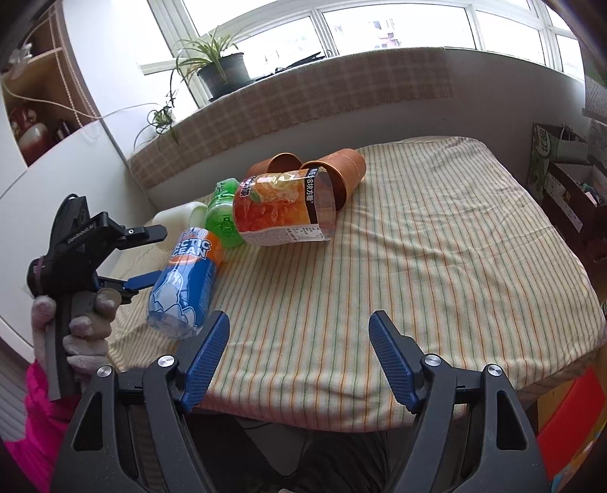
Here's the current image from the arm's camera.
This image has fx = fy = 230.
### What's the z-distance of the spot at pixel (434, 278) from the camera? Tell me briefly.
Somewhere near 176 millimetres.

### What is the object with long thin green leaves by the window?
A potted plant

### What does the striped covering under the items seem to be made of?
Woven fabric

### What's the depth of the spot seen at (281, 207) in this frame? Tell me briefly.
218 millimetres or so.

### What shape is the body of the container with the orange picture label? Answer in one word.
Cylindrical

